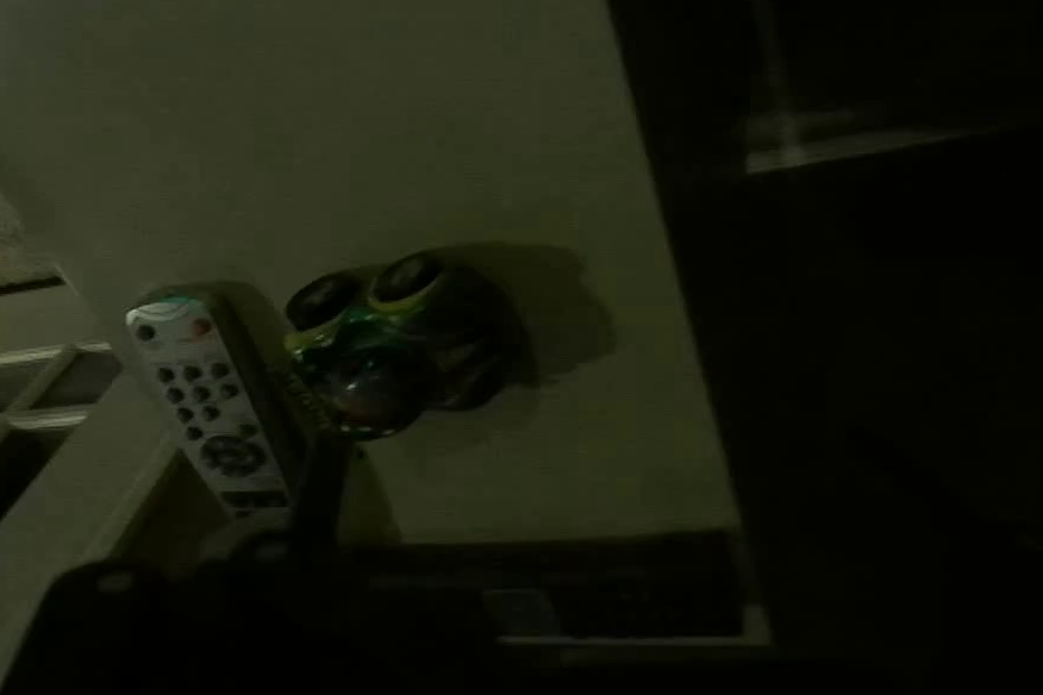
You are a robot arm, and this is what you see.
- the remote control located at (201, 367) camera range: 37 cm
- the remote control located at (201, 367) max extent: 11 cm
